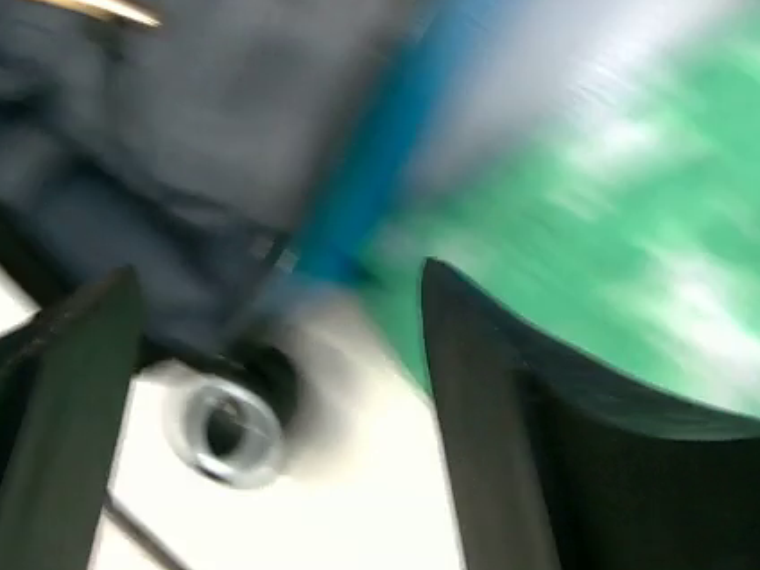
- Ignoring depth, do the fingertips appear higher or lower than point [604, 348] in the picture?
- In the picture, the fingertips appear higher than point [604, 348].
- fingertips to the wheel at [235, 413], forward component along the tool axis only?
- Something like 4.6 centimetres.
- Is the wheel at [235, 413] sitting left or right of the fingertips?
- Left for the wheel at [235, 413].
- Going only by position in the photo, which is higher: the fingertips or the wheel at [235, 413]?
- The fingertips are higher in the photo.
